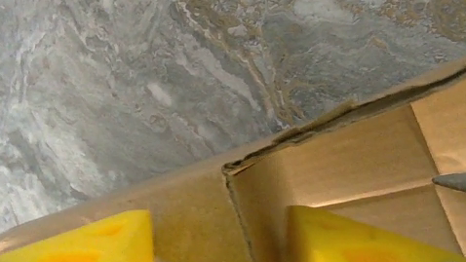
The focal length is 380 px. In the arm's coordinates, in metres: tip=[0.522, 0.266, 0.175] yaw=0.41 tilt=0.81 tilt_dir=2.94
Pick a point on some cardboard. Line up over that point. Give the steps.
Cardboard: at (365, 162)
Spot straight below the gripper: (220, 226)
Error right in the picture ≈ -0.012 m, ignoring height (the point only appears right of the landing spot because of the viewpoint)
Error up in the picture ≈ -0.010 m, ignoring height (the point only appears above the landing spot because of the viewpoint)
Picture right, in the arm's axes = (cos(yaw), sin(yaw)) = (cos(0.41), sin(0.41)) = (0.917, 0.399)
Picture up, in the arm's axes = (-sin(yaw), cos(yaw)) = (-0.399, 0.917)
Move = error right × picture right + error up × picture up = -0.012 × (0.917, 0.399) + (-0.010) × (-0.399, 0.917) = (-0.007, -0.014) m
Goal = tip + move = (0.522, 0.266) + (-0.007, -0.014) = (0.515, 0.252) m
Length of the move = √((-0.007)² + (-0.014)²) = 0.016 m
Already lined up (within 0.02 m)? 0.016 < 0.02, so yes
